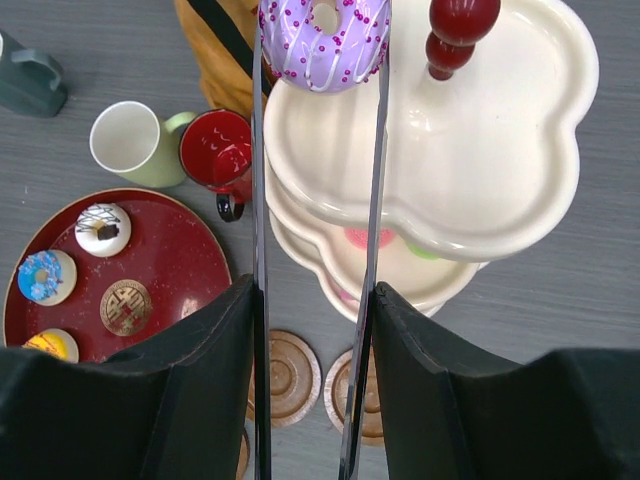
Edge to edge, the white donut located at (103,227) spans 6.7 centimetres.
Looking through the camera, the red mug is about 47.3 centimetres away.
